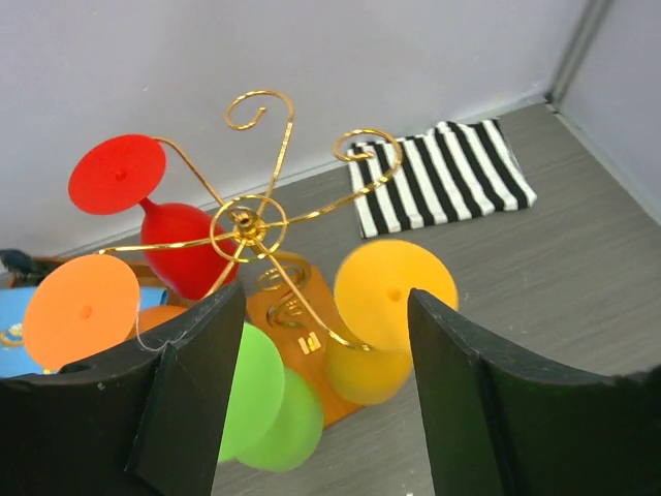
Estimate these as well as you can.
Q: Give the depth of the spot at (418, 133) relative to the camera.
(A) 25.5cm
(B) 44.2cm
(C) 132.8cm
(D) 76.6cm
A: D
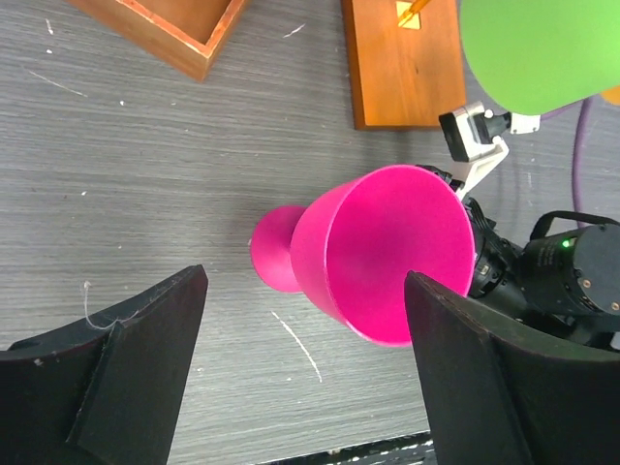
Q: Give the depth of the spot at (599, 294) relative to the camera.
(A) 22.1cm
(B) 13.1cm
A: A
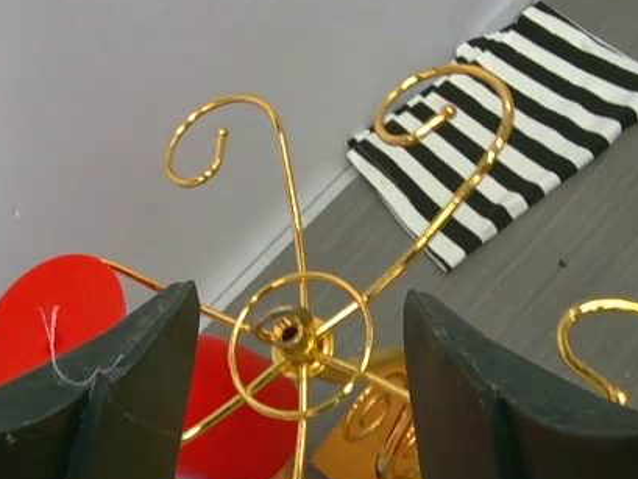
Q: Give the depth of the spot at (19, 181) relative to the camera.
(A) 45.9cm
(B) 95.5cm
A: A
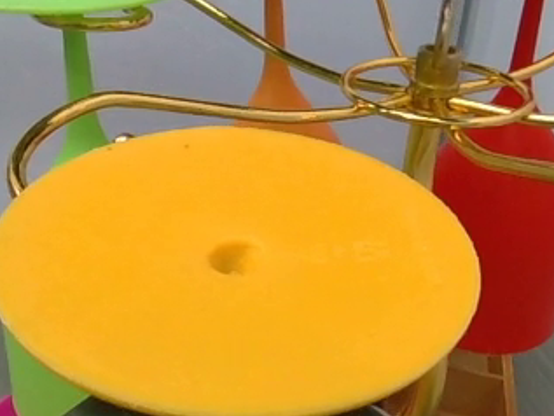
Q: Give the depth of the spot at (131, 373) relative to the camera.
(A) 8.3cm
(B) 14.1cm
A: A
